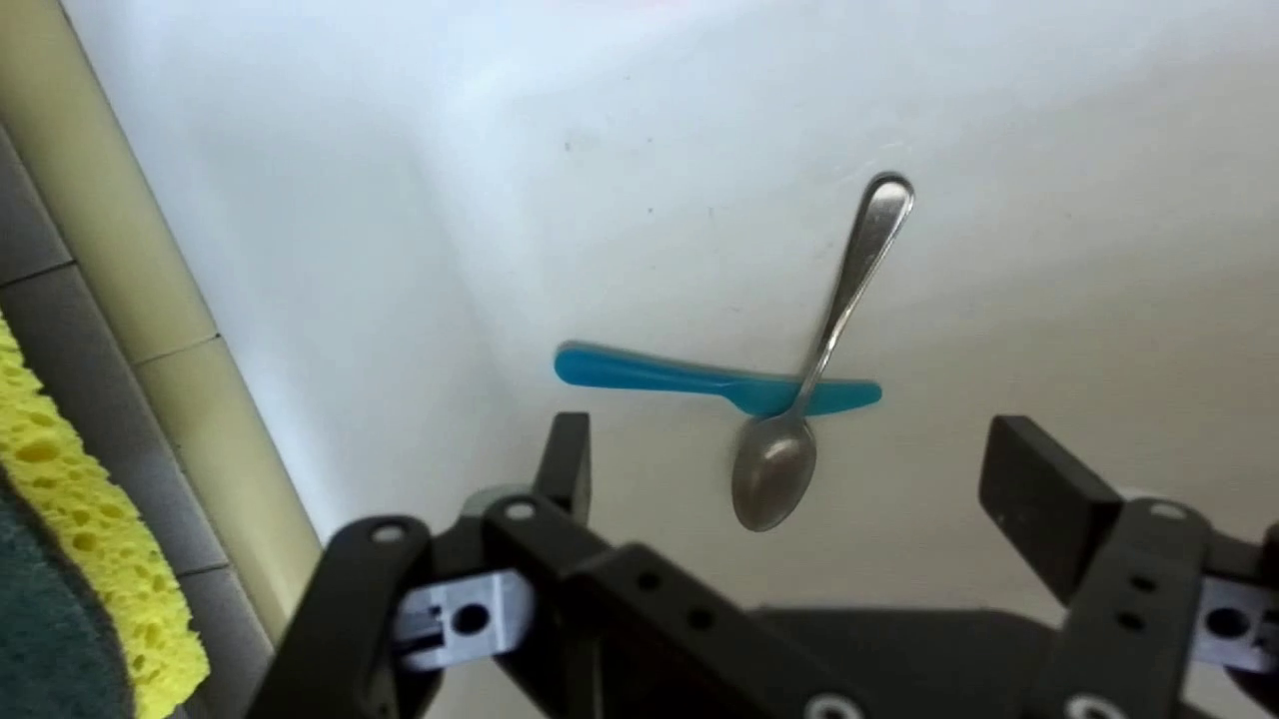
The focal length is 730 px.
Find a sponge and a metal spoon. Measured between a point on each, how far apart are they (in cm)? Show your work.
Sponge: pixel (82, 505), depth ≈ 17.0 cm
Metal spoon: pixel (774, 462), depth ≈ 39.7 cm
Gap in the image plane ≈ 20.2 cm
Depth gap = 39.7 - 17.0 = 22.7 cm
Distance = sqrt(gap in the image plane^2 + depth gap^2) = sqrt(20.2^2 + 22.7^2) = 30.4 cm
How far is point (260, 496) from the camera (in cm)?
25.5
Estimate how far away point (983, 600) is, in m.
0.42
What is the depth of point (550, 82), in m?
0.36
